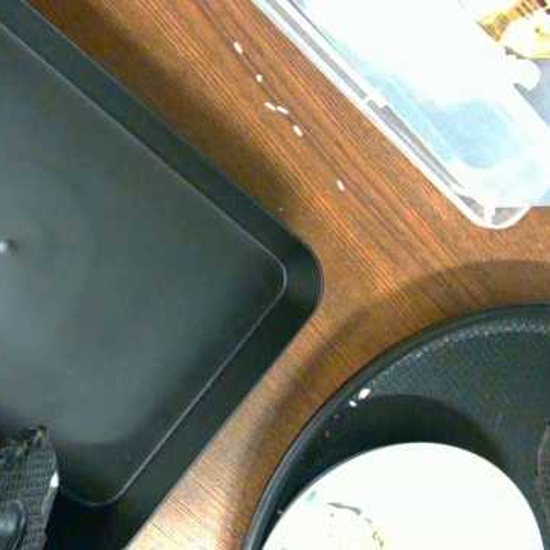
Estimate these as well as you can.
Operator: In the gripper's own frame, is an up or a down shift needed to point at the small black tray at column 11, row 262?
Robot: Move the gripper down.
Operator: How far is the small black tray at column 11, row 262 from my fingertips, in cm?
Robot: It's 21.3 centimetres.
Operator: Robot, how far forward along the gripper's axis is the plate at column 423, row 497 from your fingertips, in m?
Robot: 0.138 metres in the pointing direction.
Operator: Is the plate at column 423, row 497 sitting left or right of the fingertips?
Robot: Looks like right.
